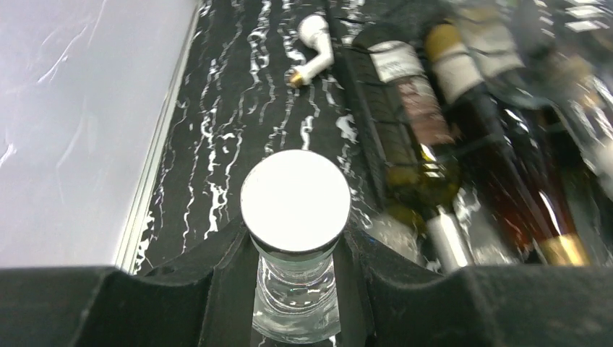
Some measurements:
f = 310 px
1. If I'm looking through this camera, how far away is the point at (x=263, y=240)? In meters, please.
0.096 m
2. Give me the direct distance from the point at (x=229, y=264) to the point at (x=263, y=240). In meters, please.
0.016 m
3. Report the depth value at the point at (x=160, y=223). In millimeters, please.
404 mm
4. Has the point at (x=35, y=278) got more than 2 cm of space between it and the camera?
yes
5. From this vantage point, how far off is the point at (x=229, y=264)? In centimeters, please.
8.2 cm
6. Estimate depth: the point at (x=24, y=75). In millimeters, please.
316 mm
